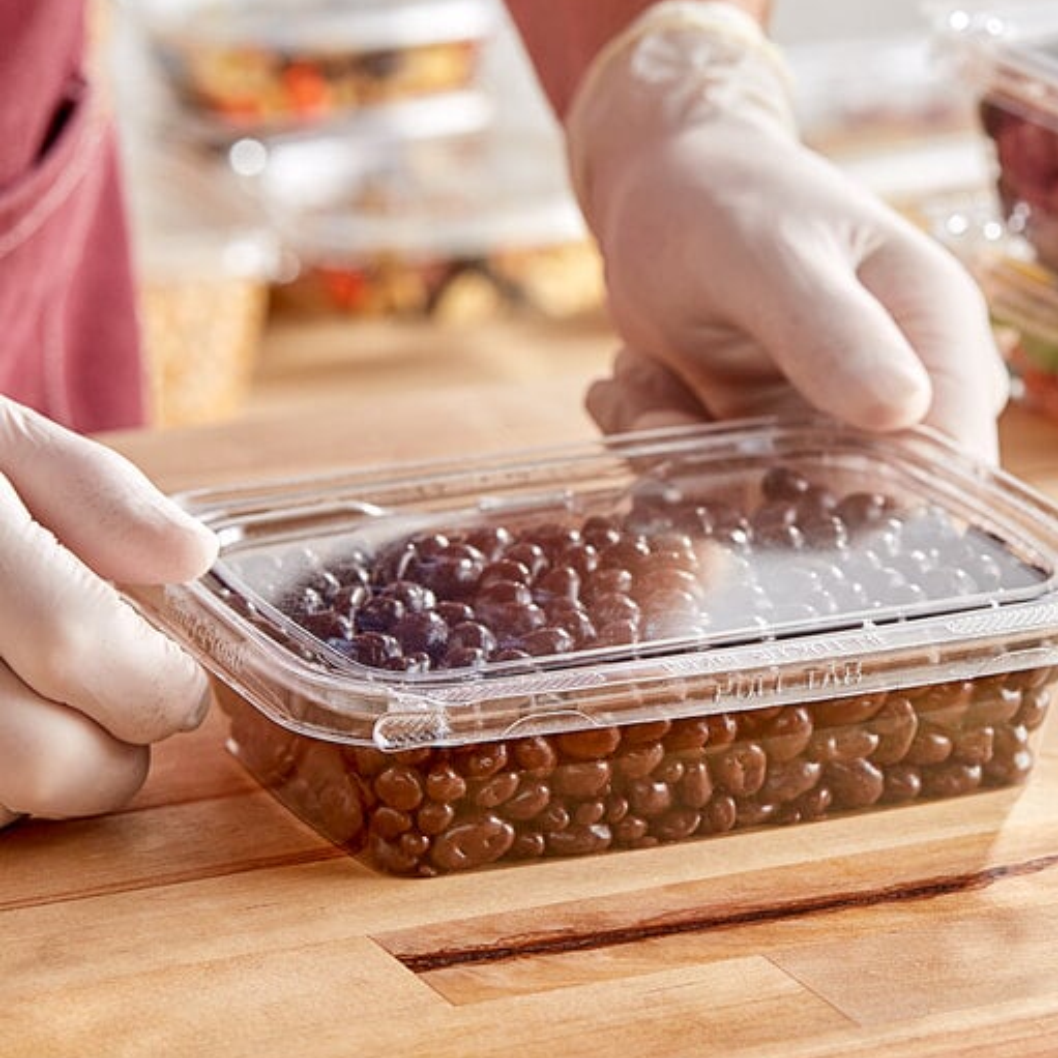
The real-world distance between the clear plastic container at (642, 636) and the latex glove at (760, 249) is approximately 16.6 cm.
The camera sees the clear plastic container at (642, 636) at a depth of 68.1 cm.
Measured end to end, the brown bean at (473, 843) is approximately 1.6 cm.
The latex glove at (760, 249) is approximately 8.1 cm in width.
